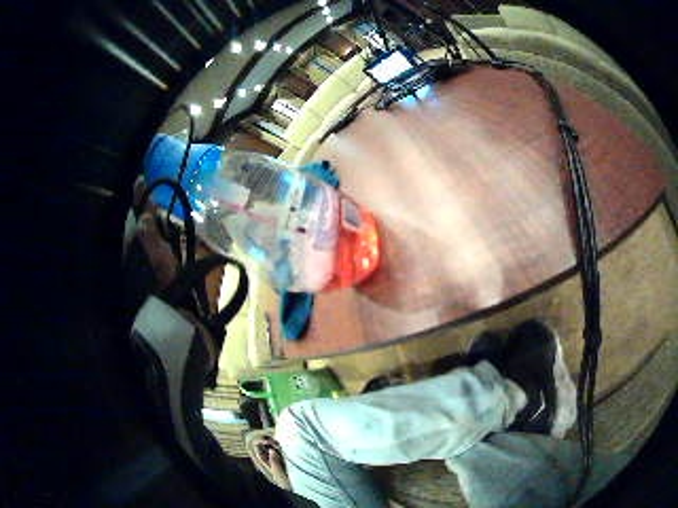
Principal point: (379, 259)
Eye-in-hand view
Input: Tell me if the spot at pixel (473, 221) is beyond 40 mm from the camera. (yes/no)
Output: yes
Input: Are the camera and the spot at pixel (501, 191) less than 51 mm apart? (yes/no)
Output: no
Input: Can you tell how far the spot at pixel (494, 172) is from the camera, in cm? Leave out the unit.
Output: 9
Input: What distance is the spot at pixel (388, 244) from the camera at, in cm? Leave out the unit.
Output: 14
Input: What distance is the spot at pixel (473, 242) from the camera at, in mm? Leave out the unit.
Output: 94
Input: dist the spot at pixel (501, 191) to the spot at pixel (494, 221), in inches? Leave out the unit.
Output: 1
